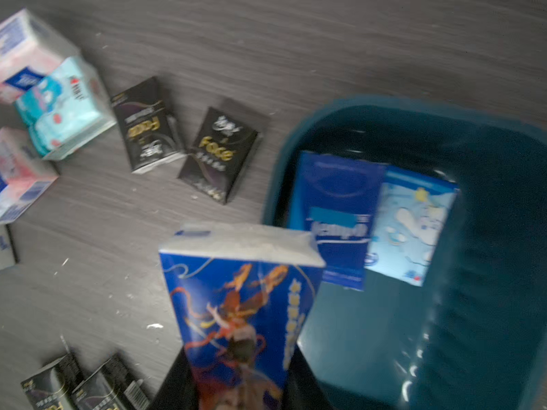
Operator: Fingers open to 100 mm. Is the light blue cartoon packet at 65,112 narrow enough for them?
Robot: yes
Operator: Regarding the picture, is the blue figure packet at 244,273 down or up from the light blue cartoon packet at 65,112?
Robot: down
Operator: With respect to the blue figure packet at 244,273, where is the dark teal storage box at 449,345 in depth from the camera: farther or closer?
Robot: farther
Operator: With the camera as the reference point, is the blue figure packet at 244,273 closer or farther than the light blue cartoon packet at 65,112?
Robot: closer
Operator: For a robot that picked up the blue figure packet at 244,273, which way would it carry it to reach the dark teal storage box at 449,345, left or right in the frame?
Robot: right
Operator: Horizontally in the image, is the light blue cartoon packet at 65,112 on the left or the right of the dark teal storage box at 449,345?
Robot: left
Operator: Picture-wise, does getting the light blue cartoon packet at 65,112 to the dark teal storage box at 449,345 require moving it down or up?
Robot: down
